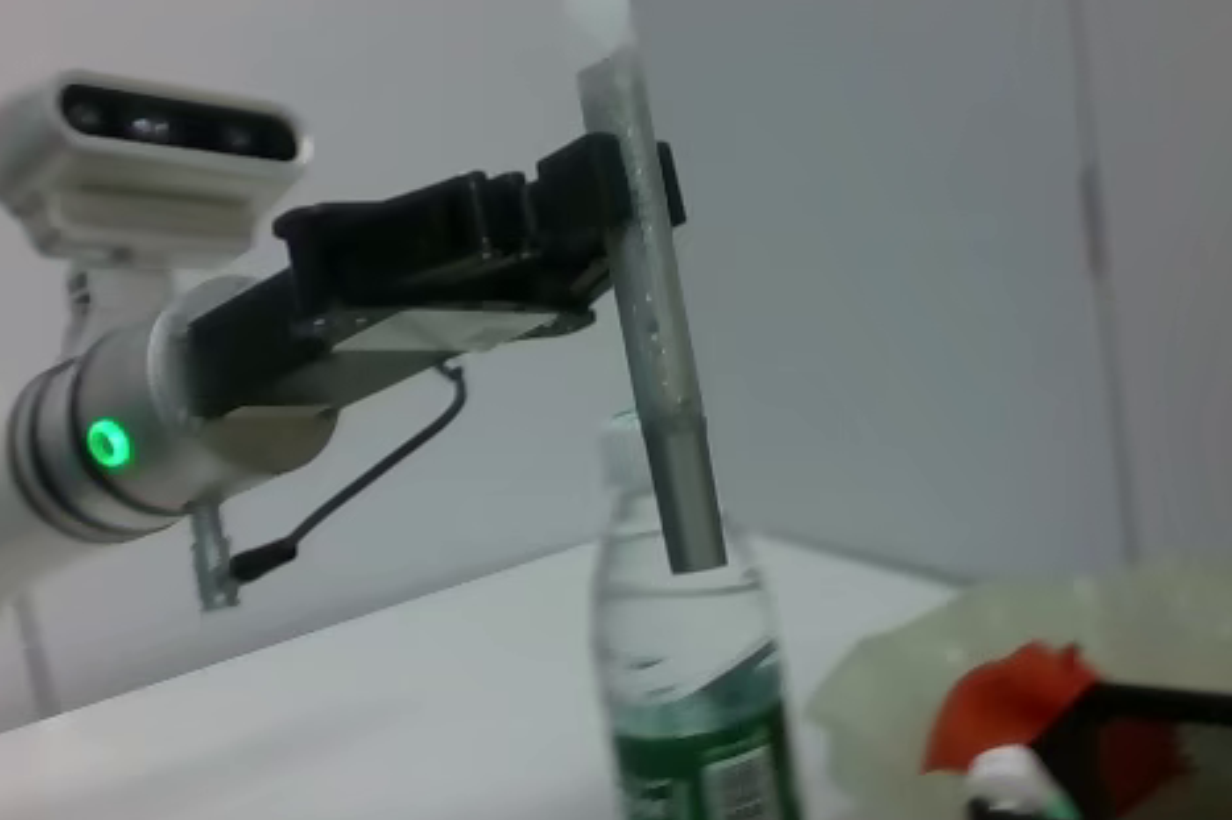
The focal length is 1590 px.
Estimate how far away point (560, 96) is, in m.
1.035
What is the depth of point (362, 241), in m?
0.387
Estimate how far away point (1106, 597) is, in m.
0.643
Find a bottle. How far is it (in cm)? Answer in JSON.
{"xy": [684, 644], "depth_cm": 49.2}
